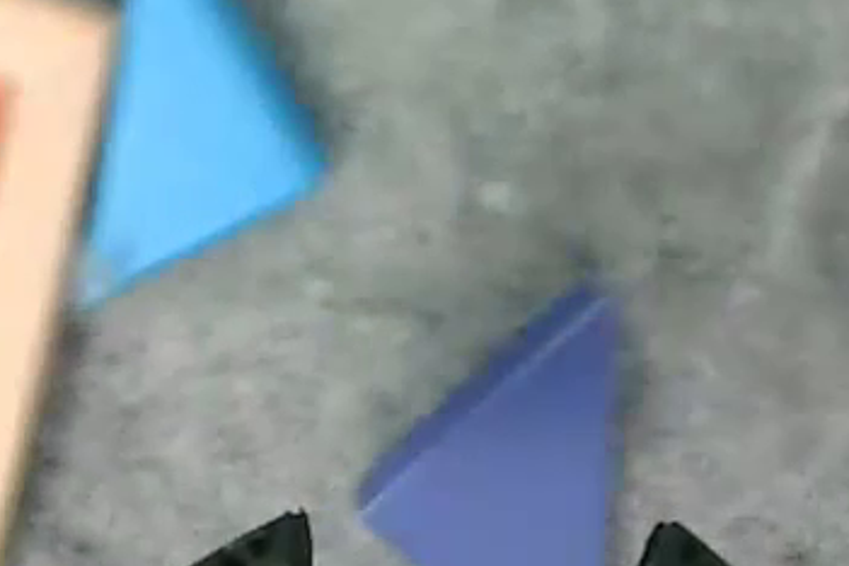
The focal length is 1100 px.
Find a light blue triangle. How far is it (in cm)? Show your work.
Pixel: (185, 107)
Endpoints: (113, 101), (320, 137)
Size in pixels = √((320 - 113)² + (137 - 101)²) = 210 px
Actual size ≈ 2.4 cm
Distance = focal length × actual size / size in pixels = 1100 × 2.4 / 210 = 12.6 cm
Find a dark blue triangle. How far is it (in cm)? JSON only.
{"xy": [516, 477], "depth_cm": 13.5}
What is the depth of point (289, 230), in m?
0.137
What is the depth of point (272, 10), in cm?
12.5
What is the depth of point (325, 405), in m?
0.148
